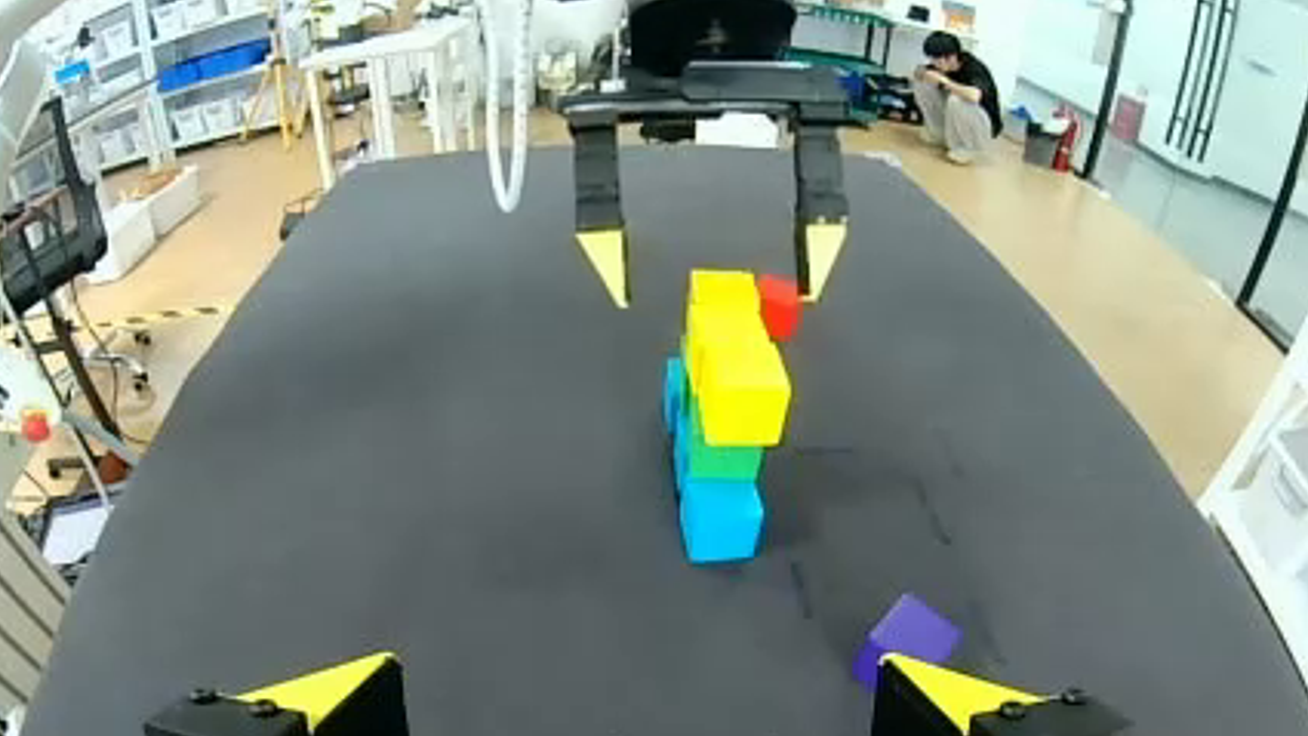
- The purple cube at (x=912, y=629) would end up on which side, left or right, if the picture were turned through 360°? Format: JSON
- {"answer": "right"}
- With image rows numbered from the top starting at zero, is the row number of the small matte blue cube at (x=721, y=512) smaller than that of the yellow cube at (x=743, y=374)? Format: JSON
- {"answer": "no"}
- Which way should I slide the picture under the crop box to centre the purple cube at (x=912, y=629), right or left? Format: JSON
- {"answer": "left"}
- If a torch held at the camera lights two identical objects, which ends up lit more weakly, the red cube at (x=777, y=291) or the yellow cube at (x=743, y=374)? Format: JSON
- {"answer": "the red cube"}
